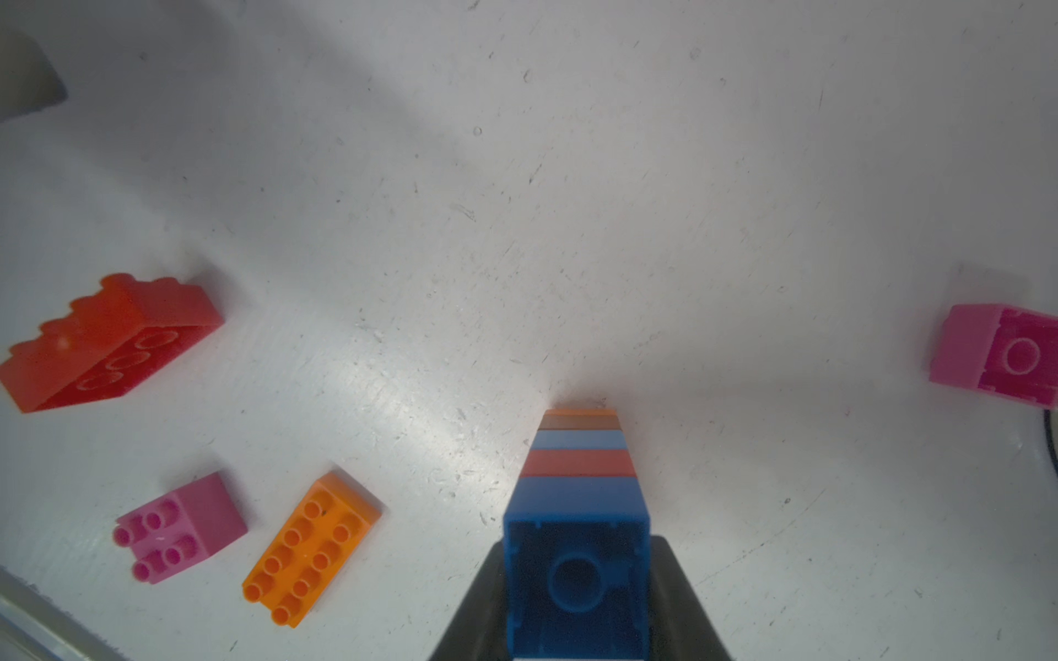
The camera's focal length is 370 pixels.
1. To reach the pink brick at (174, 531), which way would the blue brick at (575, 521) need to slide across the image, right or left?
left
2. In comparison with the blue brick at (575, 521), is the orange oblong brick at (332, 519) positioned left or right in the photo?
left
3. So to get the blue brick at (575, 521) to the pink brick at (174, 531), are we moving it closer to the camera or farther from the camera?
farther
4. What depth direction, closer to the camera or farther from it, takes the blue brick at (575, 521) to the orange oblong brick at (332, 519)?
farther
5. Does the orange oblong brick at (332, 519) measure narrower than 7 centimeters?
Yep.
